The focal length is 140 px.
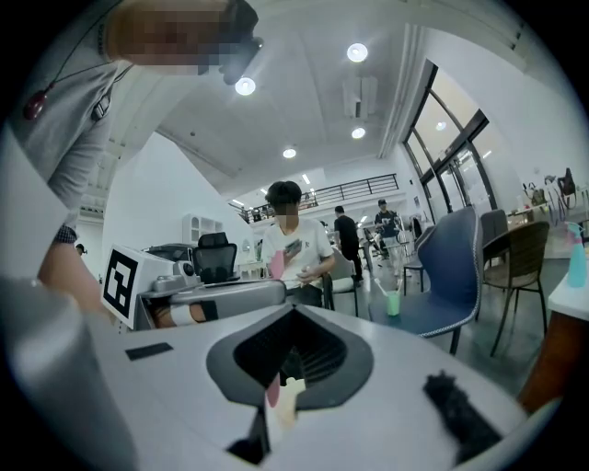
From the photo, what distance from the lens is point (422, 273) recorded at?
119.0 cm

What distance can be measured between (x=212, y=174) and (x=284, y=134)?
4.135 m

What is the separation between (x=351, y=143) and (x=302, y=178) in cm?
287.9

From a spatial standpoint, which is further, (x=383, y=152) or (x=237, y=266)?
(x=383, y=152)

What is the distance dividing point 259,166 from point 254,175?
1.782ft

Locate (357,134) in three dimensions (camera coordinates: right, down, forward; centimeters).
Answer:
(231.4, -389.0, 434.4)

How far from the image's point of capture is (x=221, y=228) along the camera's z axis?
3.316 metres

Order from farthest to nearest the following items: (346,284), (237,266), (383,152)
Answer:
1. (383,152)
2. (237,266)
3. (346,284)

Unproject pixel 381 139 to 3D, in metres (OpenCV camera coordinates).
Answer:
(3.688, -4.247, 4.761)

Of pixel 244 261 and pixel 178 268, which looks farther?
pixel 244 261

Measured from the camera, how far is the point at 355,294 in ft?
3.637

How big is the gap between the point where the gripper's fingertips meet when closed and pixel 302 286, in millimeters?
657

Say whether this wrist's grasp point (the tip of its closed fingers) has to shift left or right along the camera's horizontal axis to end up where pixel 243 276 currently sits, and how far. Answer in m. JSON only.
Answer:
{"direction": "left", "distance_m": 1.539}

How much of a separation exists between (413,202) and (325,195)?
3.673 meters

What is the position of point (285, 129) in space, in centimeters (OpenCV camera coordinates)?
(-42.7, -416.7, 458.3)

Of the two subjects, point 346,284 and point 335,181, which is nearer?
point 346,284

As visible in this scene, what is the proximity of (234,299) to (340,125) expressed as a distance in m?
6.489

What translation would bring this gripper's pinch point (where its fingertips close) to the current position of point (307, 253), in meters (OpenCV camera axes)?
(0.072, 0.046, 0.701)

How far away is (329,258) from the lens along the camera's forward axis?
82.1 centimetres

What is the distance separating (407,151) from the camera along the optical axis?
4.109 meters

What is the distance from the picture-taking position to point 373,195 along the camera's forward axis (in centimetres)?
518.5

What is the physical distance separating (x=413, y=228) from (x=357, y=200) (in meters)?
2.474

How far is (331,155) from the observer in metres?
5.841

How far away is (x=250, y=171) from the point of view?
661.3 cm

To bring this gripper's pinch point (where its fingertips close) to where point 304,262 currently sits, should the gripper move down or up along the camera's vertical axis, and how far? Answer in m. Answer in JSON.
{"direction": "down", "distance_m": 0.100}

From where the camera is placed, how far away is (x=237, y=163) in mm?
5984

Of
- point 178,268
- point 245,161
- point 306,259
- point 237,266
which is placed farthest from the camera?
point 245,161
